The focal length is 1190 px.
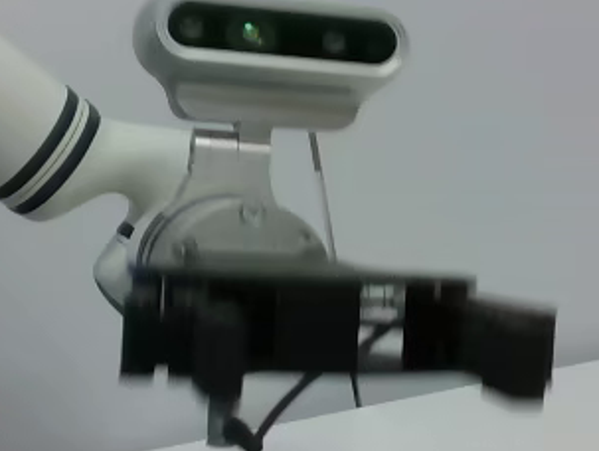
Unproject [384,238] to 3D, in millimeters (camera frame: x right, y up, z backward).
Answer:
(61, -9, -853)

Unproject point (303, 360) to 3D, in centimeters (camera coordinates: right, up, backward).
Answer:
(0.1, -4.3, -37.6)

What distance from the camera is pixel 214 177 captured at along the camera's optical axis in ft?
1.530

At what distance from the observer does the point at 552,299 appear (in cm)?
85.8

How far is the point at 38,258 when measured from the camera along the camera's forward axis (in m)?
0.811

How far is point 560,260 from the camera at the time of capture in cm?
85.5

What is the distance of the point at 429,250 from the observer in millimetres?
854

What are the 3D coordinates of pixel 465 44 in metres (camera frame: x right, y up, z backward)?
(0.117, 0.127, -0.841)

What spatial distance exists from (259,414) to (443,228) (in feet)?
0.613

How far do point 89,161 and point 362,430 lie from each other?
0.342 meters

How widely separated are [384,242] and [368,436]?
0.151 metres

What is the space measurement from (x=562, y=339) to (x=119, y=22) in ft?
1.262

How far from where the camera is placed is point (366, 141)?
84.5 cm

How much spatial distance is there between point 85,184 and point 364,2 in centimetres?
37.1

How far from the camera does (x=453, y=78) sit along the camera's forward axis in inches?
33.17

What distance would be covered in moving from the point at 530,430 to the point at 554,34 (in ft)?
0.939

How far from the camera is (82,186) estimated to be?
0.519 m

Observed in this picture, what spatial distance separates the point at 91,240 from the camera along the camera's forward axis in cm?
81.9
